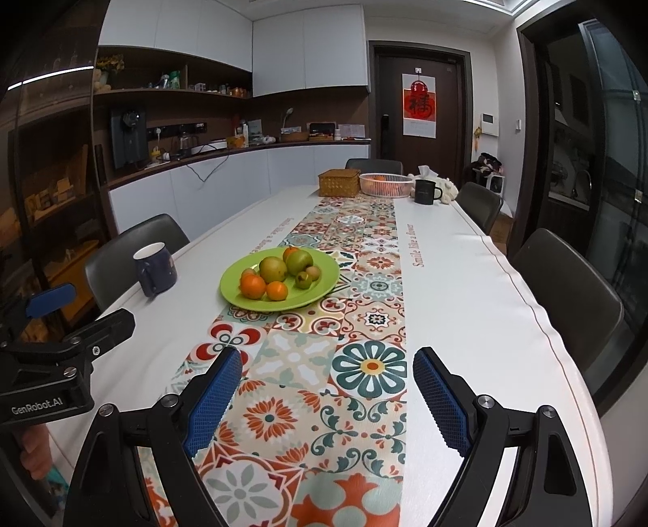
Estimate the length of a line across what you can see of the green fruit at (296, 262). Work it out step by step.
Physical size ≈ 4.7 cm
Edge pixels: (287, 268), (309, 254)
Size in the image = √((309 - 287)² + (268 - 254)²) = 26 px
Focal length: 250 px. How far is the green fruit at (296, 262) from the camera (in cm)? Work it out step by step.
Distance from the camera = focal length · physical size / size in the image = 250 · 4.7 / 26 = 45.2 cm
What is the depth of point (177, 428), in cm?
6.0
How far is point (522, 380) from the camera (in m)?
0.24
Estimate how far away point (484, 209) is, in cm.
75.7
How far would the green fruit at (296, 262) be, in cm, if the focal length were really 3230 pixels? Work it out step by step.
Distance from the camera = focal length · physical size / size in the image = 3230 · 4.7 / 26 = 583.9 cm
